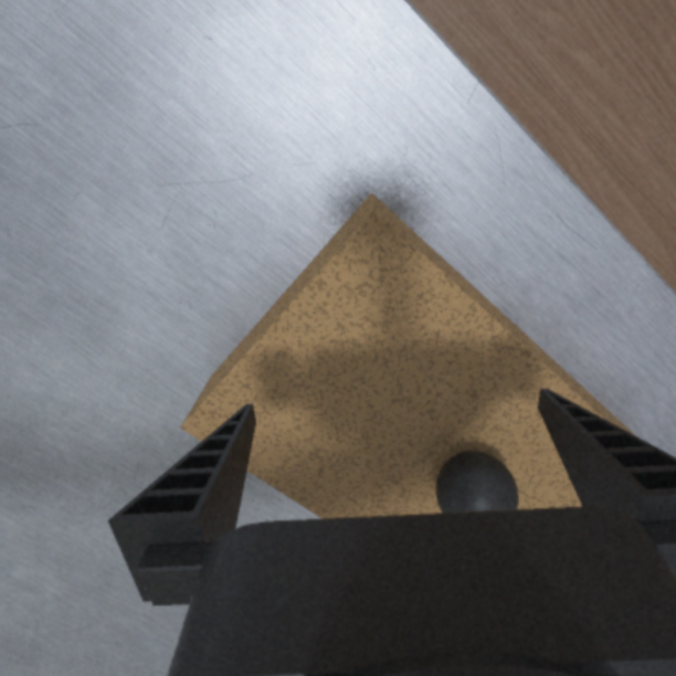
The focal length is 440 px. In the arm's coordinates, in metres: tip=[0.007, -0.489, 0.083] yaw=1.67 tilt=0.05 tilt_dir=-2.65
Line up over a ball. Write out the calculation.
Ball: at (475, 484)
Going straight down, the gripper lands at: (385, 322)
Error right in the image ≈ 0.037 m
Error up in the image ≈ -0.070 m
Image right, in the arm's axes = (cos(yaw), sin(yaw)) = (cos(1.67), sin(1.67)) = (-0.099, 0.995)
Image up, in the arm's axes = (-sin(yaw), cos(yaw)) = (-0.995, -0.099)
Move = error right · image right + error up · image up = 0.037 · (-0.099, 0.995) + (-0.070) · (-0.995, -0.099) = (0.066, 0.044) m
Goal = tip + move = (0.007, -0.489) + (0.066, 0.044) = (0.073, -0.445) m
Length of the move = √(0.066² + 0.044²) = 0.079 m
Lined up before moving (within 0.02 m)? 0.079 ≥ 0.02, so no
